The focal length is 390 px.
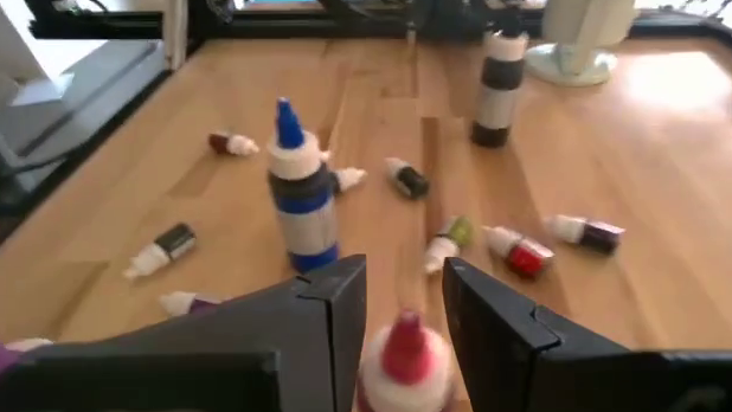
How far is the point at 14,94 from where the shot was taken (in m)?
2.335

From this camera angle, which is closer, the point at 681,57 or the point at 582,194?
the point at 582,194

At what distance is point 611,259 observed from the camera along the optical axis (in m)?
0.258

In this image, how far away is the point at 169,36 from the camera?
1.684ft

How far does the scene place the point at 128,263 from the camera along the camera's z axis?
0.895 ft

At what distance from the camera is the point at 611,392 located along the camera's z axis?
0.136 ft

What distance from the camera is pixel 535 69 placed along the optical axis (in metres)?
0.457

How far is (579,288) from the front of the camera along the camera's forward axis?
0.242 m

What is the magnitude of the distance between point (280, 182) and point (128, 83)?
0.399 metres

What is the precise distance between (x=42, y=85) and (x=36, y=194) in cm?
281.4

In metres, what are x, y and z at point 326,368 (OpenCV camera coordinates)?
(-0.006, 0.025, 0.058)

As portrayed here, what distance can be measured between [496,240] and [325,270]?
0.631 feet

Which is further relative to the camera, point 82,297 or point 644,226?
point 644,226

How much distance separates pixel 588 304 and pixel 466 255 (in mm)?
80

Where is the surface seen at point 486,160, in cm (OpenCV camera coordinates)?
(10.8, -4.1, 34.3)

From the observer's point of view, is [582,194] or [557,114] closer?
[582,194]

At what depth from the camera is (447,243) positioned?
254 mm
